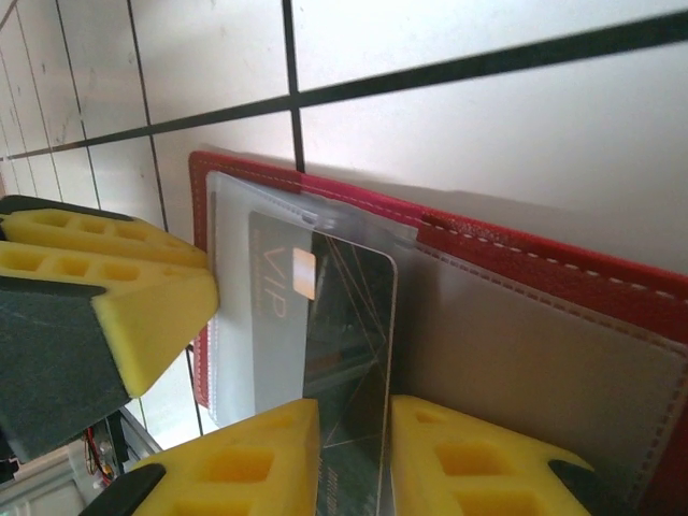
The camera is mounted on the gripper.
How far must the end effector move forward until its tips are level with the black credit card at [348, 355] in millimeters? No need to be exact.
Answer: 5mm
For this frame, decide whether the end effector is aligned with the black credit card at [348, 355] to within 30mm. (yes/no)
Answer: Yes
